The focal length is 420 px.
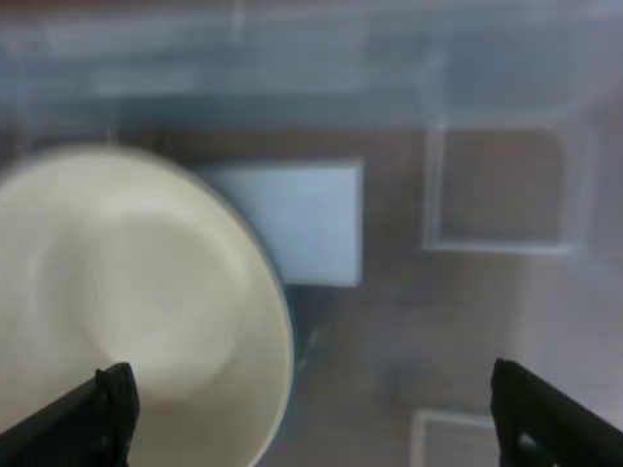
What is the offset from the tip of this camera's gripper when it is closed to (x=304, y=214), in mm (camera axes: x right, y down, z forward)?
(-3, -46, 167)

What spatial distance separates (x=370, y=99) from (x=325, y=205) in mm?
68

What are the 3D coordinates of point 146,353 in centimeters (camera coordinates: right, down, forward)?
(-10.7, 7.7, 26.9)

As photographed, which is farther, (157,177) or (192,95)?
(192,95)

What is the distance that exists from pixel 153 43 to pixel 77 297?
0.173m

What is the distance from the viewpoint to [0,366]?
25.5 centimetres

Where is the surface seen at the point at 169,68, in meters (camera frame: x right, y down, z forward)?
(-0.092, -0.107, 0.269)

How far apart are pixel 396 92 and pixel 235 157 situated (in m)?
0.105

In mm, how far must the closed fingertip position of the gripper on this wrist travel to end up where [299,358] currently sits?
186

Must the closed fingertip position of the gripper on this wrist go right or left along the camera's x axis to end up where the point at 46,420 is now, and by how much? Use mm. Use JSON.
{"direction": "left", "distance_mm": 41}

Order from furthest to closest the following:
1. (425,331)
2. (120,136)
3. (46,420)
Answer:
1. (120,136)
2. (425,331)
3. (46,420)

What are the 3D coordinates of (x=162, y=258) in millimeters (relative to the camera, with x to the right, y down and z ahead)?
(-91, 15, 256)

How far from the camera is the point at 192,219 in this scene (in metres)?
0.246

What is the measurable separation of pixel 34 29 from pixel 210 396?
0.915 ft

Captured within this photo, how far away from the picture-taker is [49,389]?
26.5cm

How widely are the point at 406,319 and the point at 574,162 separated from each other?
127mm

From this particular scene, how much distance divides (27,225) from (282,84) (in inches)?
6.61

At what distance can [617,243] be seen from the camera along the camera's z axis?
22.8 cm

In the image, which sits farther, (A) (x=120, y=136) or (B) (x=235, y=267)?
(A) (x=120, y=136)

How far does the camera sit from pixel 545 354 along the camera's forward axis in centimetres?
24.3

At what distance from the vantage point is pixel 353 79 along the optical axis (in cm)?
24.7

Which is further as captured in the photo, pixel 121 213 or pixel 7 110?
pixel 7 110

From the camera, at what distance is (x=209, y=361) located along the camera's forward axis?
26.0cm

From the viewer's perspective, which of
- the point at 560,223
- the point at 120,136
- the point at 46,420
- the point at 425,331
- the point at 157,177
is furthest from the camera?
the point at 120,136

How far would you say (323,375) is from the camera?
0.272 metres

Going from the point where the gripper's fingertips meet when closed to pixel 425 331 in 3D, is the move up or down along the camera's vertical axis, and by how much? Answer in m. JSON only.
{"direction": "down", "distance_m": 0.025}

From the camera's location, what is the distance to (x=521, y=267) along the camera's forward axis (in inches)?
9.50
